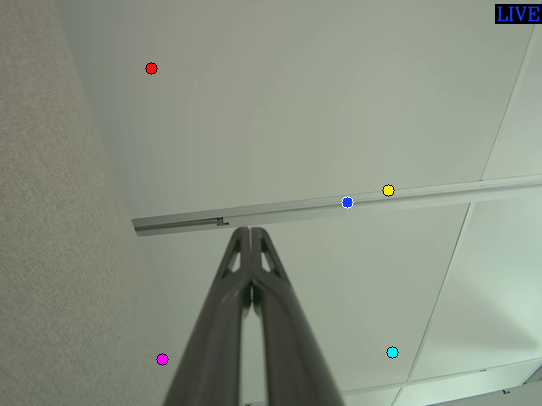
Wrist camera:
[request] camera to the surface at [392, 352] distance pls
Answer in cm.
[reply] 112.4 cm
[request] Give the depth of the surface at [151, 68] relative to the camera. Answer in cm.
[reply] 56.6 cm
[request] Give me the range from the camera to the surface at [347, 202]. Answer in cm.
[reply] 76.4 cm
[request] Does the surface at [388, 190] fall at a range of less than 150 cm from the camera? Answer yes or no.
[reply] yes
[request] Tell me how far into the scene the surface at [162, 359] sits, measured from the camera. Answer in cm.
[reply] 47.1 cm
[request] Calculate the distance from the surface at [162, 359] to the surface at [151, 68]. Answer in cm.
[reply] 56.9 cm
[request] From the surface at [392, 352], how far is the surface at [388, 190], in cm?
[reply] 77.3 cm
